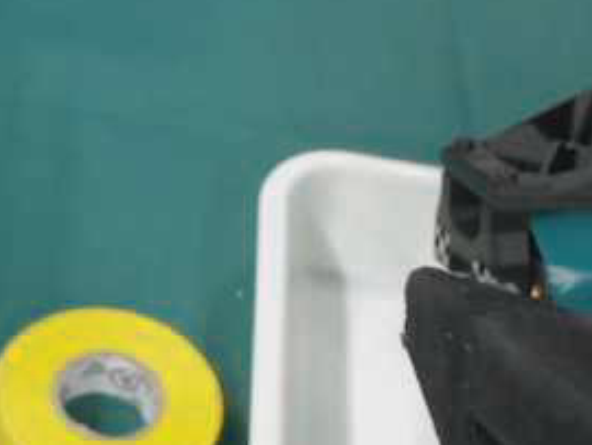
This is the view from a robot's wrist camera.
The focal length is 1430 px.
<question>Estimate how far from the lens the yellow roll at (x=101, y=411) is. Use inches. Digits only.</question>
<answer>17.8</answer>
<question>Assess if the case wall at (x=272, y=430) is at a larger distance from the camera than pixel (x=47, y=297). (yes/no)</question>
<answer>No</answer>
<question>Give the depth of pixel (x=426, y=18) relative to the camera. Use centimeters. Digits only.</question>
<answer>65.6</answer>
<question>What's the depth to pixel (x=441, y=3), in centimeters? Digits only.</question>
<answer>66.8</answer>
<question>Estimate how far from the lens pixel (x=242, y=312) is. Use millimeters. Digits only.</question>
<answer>499</answer>
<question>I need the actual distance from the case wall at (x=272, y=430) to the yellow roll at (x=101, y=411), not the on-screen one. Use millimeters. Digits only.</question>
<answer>68</answer>
